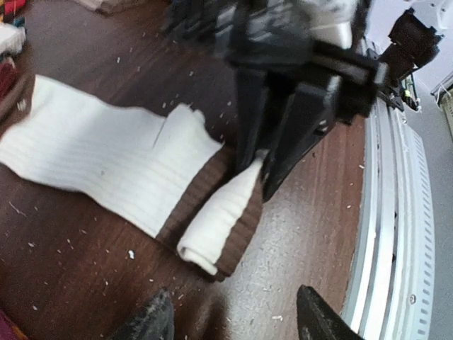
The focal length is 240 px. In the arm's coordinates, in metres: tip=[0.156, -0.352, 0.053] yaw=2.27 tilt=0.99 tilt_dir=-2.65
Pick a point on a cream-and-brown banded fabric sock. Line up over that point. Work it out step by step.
Cream-and-brown banded fabric sock: at (154, 169)
Going straight down, the gripper lands at: (213, 298)
Offset right in the picture ≈ -0.045 m
Offset up in the picture ≈ 0.082 m
Picture right, in the arm's axes = (cos(yaw), sin(yaw)) = (cos(2.27), sin(2.27)) = (-0.644, 0.765)
Picture up, in the arm's axes = (-sin(yaw), cos(yaw)) = (-0.765, -0.644)
Move = offset right × picture right + offset up × picture up = -0.045 × (-0.644, 0.765) + 0.082 × (-0.765, -0.644) = (-0.034, -0.087) m
Goal = tip + move = (0.156, -0.352) + (-0.034, -0.087) = (0.122, -0.439) m
Length of the move = √((-0.034)² + (-0.087)²) = 0.093 m
Already lined up (within 0.02 m)? 0.093 ≥ 0.02, so no
